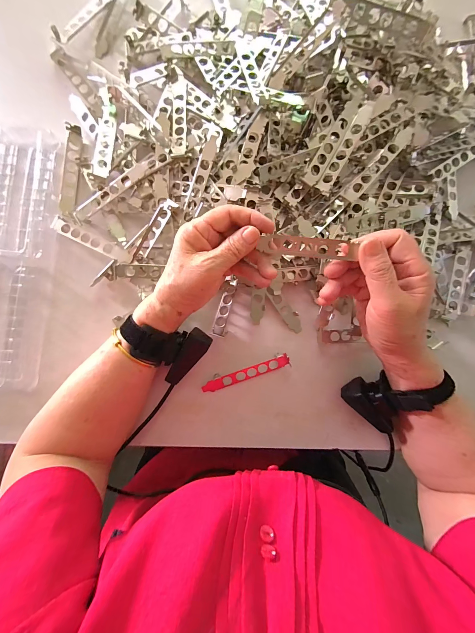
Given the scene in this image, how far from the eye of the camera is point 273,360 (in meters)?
0.35

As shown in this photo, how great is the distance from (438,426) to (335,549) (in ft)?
0.56

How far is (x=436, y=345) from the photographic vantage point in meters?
0.34

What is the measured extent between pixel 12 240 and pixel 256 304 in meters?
0.34

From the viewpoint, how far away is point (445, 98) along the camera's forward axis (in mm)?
349

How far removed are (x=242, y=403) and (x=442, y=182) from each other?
0.41 metres

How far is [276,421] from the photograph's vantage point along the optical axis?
1.140 ft

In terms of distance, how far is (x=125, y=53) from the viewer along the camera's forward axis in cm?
36.6

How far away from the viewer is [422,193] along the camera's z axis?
0.34 m

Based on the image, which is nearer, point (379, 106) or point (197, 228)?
point (197, 228)

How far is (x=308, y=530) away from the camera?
230 mm

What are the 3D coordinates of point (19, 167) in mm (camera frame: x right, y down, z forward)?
(-302, -206, 358)

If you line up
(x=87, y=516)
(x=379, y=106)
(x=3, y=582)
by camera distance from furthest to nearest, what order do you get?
1. (x=379, y=106)
2. (x=87, y=516)
3. (x=3, y=582)

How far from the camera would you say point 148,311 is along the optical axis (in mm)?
273

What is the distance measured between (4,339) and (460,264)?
0.63 m

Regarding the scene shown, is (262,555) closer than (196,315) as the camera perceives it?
Yes

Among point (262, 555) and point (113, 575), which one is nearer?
point (113, 575)

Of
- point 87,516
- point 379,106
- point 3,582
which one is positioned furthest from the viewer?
point 379,106

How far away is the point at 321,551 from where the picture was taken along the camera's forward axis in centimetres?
21.8

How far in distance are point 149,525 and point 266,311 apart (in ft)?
0.84

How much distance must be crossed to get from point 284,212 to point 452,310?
0.850 feet

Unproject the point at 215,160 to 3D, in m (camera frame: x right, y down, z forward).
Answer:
(-0.027, -0.195, 0.323)

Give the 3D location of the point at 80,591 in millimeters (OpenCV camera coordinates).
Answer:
(-109, 191, 179)
